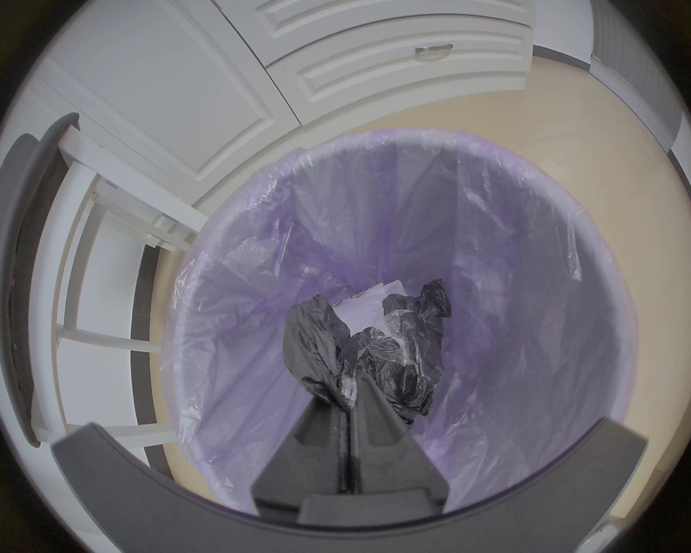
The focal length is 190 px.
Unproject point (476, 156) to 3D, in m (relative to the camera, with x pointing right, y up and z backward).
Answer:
(0.059, 0.054, -0.064)

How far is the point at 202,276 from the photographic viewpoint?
10.0 centimetres

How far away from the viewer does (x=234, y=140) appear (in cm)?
38.5

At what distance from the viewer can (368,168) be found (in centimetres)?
9.5

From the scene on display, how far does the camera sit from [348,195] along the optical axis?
11.0 centimetres

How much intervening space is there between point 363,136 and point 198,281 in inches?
5.08

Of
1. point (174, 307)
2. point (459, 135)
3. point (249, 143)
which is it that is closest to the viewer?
point (459, 135)

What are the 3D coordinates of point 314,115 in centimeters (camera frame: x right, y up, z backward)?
(-8.1, 42.1, -39.0)

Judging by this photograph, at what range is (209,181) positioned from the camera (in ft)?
1.512

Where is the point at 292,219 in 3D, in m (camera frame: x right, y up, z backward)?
(-0.034, 0.037, -0.115)

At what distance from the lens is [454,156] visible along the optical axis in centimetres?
7.1

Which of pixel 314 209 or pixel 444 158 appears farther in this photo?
pixel 314 209

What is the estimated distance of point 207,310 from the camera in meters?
0.104

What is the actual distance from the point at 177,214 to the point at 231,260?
0.553 ft

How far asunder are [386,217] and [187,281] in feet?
0.456

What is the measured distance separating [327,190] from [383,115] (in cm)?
54.2

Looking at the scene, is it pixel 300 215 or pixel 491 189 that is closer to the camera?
pixel 491 189

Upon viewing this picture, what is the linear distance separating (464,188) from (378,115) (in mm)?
547

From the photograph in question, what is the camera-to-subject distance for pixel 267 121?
1.211ft

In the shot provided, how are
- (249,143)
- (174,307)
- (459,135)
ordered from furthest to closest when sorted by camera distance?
(249,143) → (174,307) → (459,135)

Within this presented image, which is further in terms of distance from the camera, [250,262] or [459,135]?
[250,262]

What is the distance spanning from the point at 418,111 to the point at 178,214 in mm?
617

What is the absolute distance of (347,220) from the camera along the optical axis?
0.126 m
